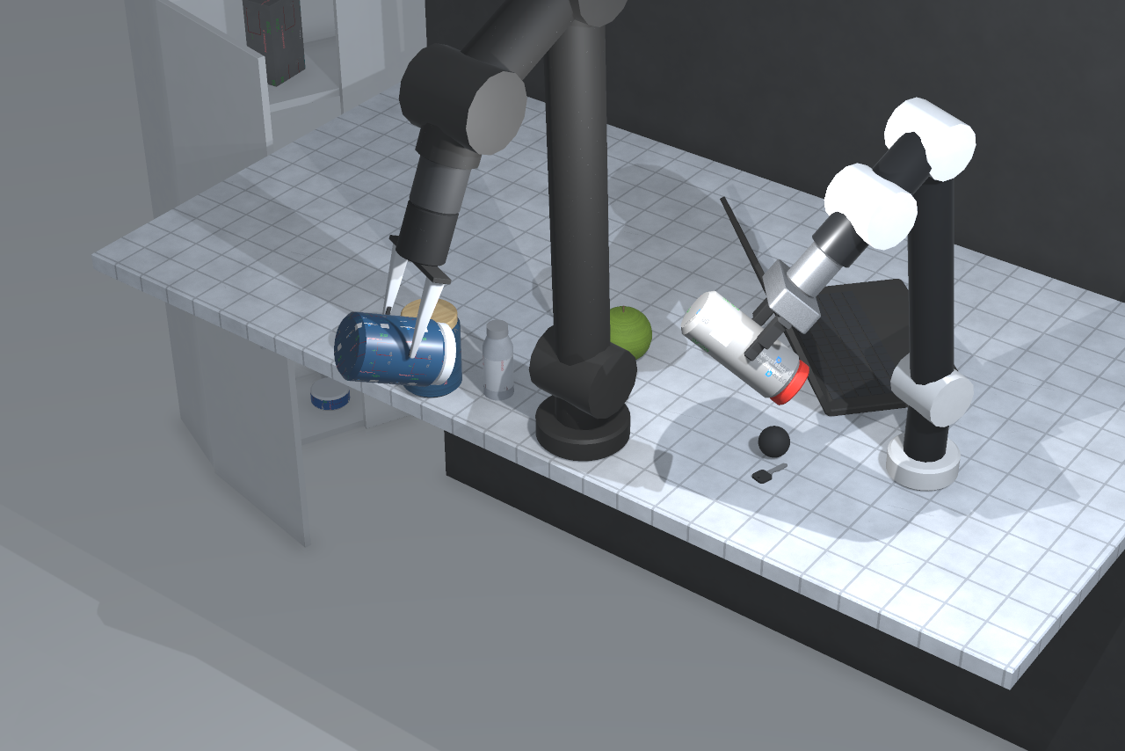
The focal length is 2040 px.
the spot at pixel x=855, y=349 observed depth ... 9.6 feet
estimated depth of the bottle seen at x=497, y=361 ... 9.2 feet
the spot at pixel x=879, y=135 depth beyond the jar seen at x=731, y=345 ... 2.7 feet
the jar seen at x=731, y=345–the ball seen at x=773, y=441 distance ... 1.2 feet
